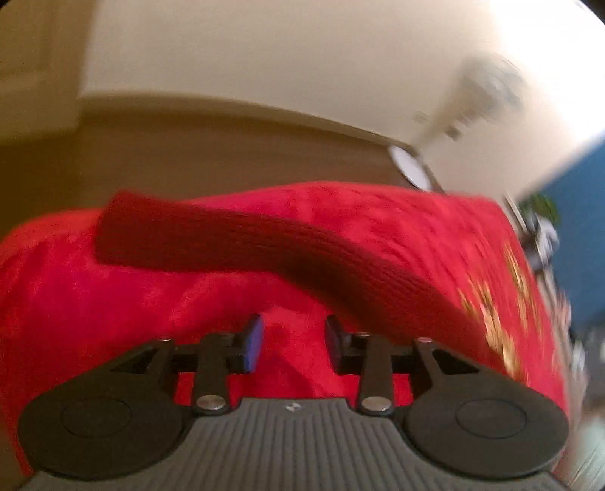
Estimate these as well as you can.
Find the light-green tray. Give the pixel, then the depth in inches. not visible
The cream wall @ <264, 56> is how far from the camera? 33.6 inches
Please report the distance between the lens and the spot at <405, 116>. 60.2 inches
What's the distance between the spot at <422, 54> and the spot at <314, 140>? 29.9 inches
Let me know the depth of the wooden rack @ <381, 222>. wooden rack not visible
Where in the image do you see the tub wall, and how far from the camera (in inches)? can't see any tub wall
